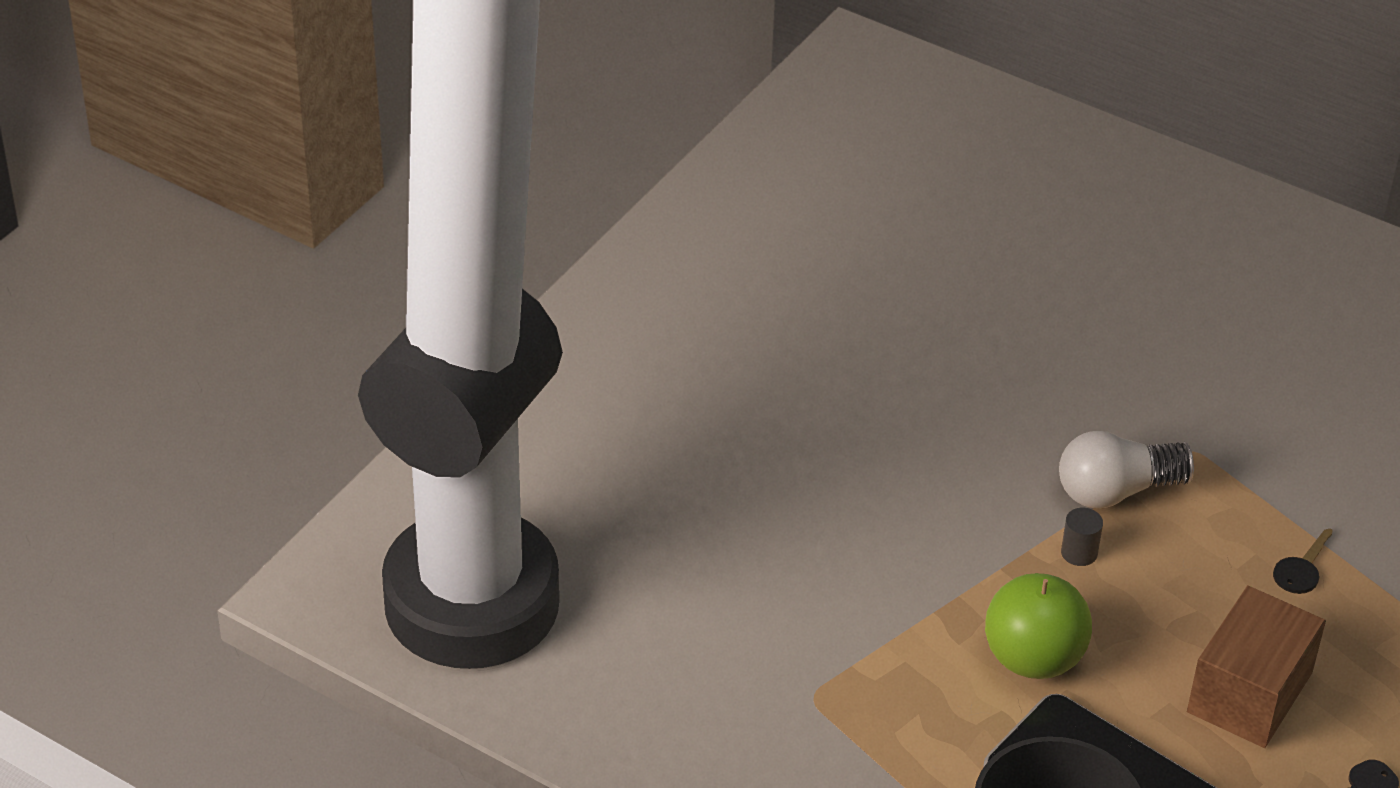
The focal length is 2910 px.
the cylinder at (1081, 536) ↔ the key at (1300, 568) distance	0.13 m
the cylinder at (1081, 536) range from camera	1.69 m
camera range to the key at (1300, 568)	1.70 m
